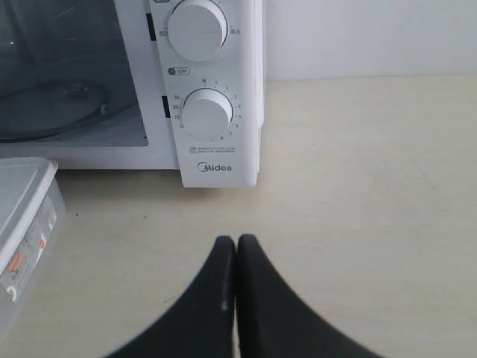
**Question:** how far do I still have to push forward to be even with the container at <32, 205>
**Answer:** Roughly 19.3 cm.

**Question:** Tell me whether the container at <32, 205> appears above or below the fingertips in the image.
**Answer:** In the image, the container at <32, 205> is above the fingertips.

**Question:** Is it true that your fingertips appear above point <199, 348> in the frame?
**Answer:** Yep.

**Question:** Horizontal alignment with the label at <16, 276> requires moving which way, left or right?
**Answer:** Left!

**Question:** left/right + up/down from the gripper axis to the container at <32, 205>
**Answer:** The gripper should go 17.8 cm to the left and 7.7 cm down.

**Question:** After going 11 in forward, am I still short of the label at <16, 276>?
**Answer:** Nope.

